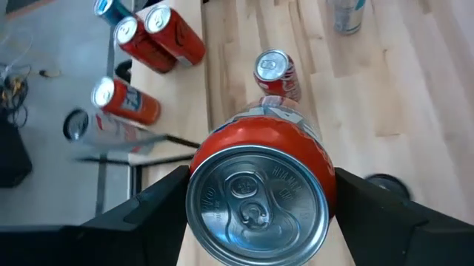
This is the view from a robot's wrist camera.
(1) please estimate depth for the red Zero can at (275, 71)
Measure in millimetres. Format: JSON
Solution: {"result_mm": 361}
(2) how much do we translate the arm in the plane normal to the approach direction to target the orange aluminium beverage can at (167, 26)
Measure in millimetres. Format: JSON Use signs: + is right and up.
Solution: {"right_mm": -133, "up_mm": 90}
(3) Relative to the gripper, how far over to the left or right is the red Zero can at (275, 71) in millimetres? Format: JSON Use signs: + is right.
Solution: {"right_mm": 44}
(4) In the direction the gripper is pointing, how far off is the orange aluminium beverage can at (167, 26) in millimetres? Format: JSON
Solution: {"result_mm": 343}
